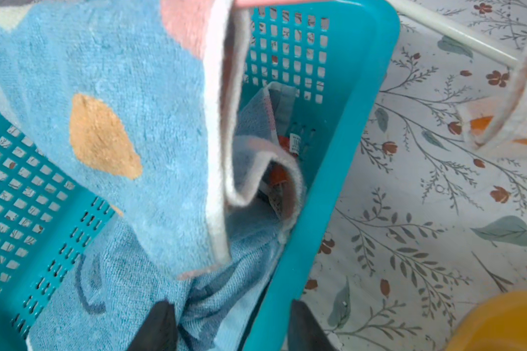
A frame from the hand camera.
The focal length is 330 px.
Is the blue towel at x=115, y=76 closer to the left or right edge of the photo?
left

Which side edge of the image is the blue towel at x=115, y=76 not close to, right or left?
right

